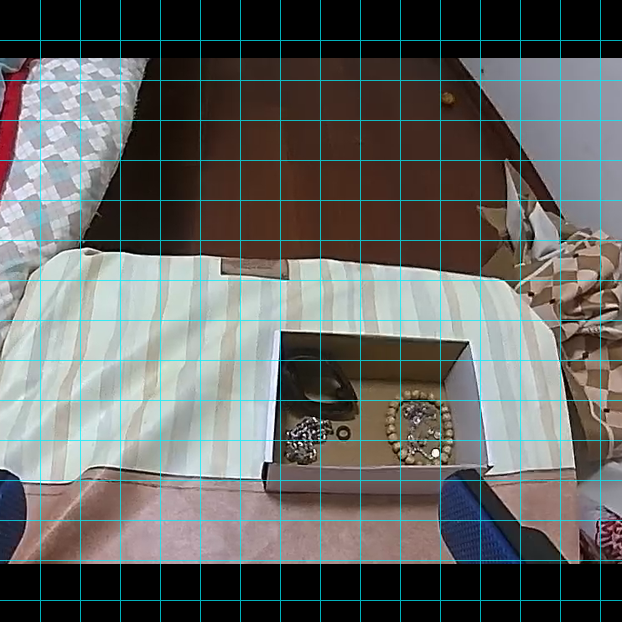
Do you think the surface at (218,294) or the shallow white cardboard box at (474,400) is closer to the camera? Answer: The shallow white cardboard box at (474,400)
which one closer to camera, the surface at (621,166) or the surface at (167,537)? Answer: The surface at (167,537)
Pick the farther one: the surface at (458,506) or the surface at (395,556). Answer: The surface at (395,556)
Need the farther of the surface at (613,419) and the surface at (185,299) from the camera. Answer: The surface at (613,419)
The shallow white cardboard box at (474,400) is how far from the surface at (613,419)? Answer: 51.1 centimetres
